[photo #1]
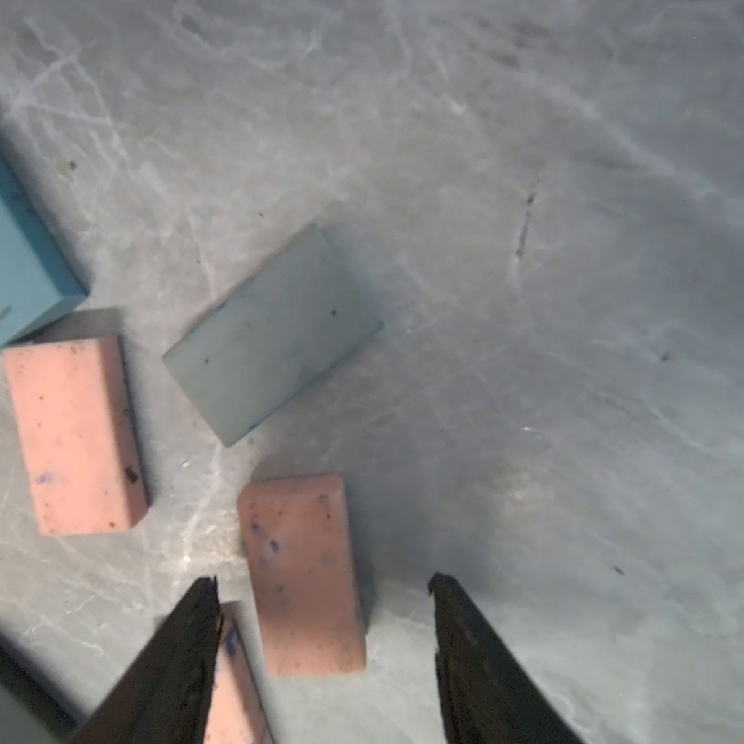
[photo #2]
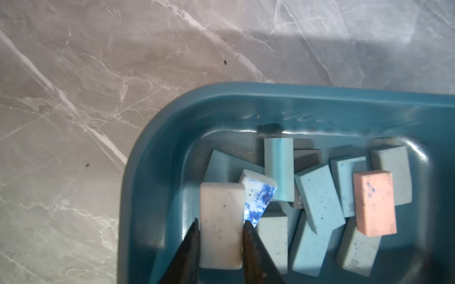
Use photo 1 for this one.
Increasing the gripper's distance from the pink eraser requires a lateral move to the right.
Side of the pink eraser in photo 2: right.
